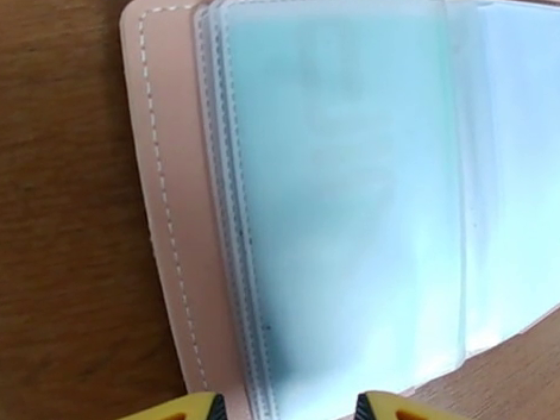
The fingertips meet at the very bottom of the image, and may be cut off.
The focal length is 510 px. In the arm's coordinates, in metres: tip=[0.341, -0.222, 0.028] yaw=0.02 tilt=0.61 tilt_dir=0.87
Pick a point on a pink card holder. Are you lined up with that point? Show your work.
Pink card holder: pixel (202, 49)
Spot straight below the gripper: (285, 378)
Offset right in the image ≈ -0.018 m
Offset up in the image ≈ 0.068 m
Image right, in the arm's axes = (cos(yaw), sin(yaw)) = (cos(0.02), sin(0.02)) = (1.000, 0.020)
Image up, in the arm's axes = (-sin(yaw), cos(yaw)) = (-0.020, 1.000)
Move = offset right × image right + offset up × image up = -0.018 × (1.000, 0.020) + 0.068 × (-0.020, 1.000) = (-0.019, 0.068) m
Goal = tip + move = (0.341, -0.222) + (-0.019, 0.068) = (0.322, -0.154) m
Distance to move = √((-0.019)² + 0.068²) = 0.071 m
Lined up (within 0.02 m)? 0.071 ≥ 0.02, so no
